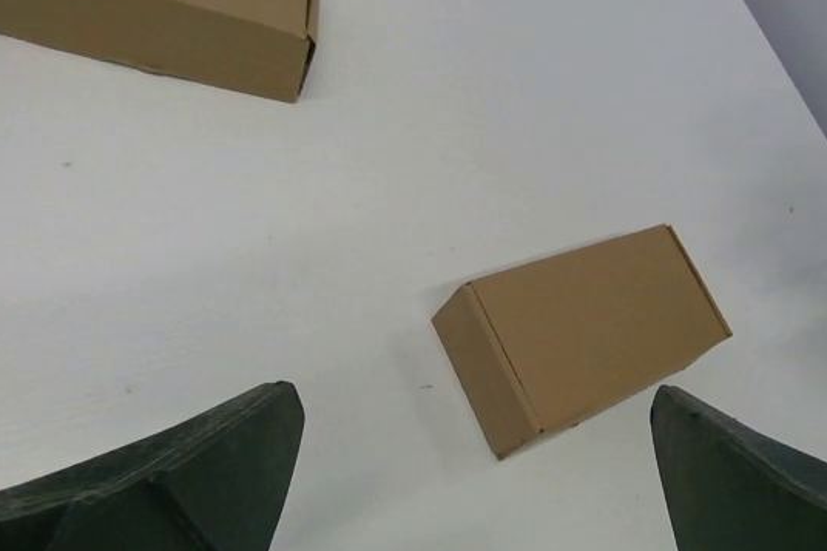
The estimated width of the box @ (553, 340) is 9.3 cm.
